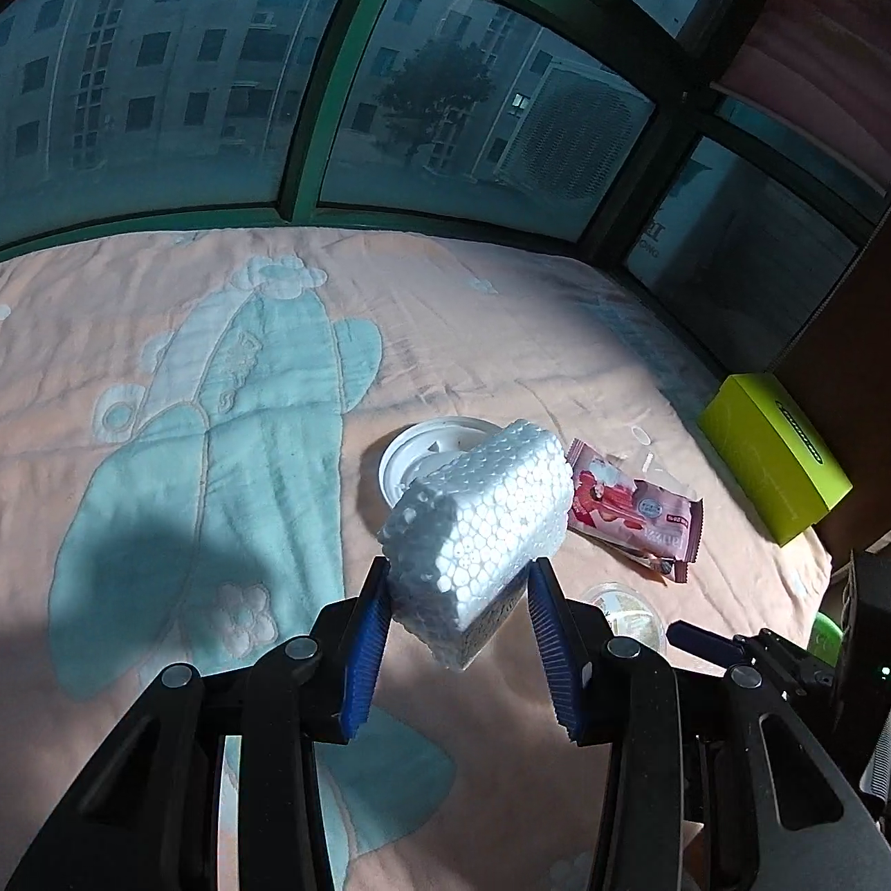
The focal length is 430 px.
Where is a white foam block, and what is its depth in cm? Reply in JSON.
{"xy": [460, 536], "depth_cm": 9.7}
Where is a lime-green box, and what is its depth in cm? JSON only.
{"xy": [783, 464], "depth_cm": 38.6}
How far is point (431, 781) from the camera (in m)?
0.165
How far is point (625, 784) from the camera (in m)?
0.042
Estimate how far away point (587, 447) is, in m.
0.340
